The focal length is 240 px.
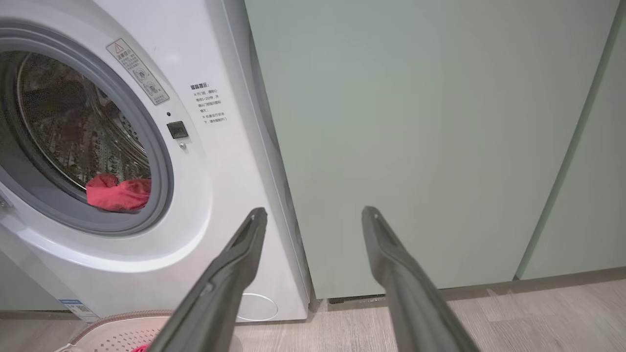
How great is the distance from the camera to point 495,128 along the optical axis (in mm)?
326

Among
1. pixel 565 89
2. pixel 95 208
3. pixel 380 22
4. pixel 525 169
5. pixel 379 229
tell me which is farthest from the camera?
pixel 95 208

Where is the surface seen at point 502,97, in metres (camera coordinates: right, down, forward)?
(0.244, -0.129, 0.304)

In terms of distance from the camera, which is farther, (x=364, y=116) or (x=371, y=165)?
(x=371, y=165)

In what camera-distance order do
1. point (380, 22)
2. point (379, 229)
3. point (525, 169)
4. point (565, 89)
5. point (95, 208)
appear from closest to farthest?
point (379, 229) → point (380, 22) → point (565, 89) → point (525, 169) → point (95, 208)

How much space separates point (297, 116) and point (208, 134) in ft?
0.395

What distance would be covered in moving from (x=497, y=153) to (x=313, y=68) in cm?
29.0

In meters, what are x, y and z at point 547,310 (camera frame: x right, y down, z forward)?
(0.531, 0.260, 0.523)

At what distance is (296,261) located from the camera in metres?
0.474

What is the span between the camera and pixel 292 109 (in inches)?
12.36

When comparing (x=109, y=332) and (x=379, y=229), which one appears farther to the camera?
(x=109, y=332)

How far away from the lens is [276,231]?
0.413 meters

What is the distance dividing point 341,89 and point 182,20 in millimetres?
191

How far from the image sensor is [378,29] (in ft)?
0.869

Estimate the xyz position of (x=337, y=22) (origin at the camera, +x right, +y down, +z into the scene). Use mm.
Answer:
(25, -194, 262)

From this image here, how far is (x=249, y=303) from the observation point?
1.752ft

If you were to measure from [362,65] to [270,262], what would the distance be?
14.15 inches

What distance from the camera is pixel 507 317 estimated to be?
1.734 ft

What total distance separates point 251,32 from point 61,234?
54.5 cm

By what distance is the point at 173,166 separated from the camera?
0.369 meters

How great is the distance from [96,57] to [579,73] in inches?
24.19

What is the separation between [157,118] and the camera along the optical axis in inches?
12.90

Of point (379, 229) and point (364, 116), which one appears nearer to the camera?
point (379, 229)
